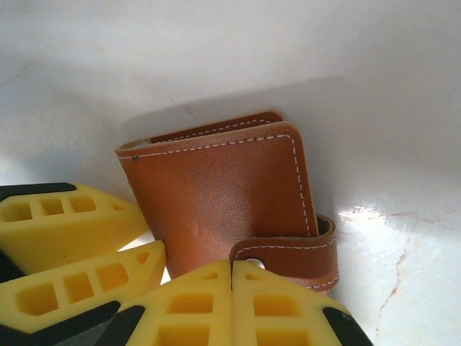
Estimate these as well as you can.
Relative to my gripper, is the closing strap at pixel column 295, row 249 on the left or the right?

right

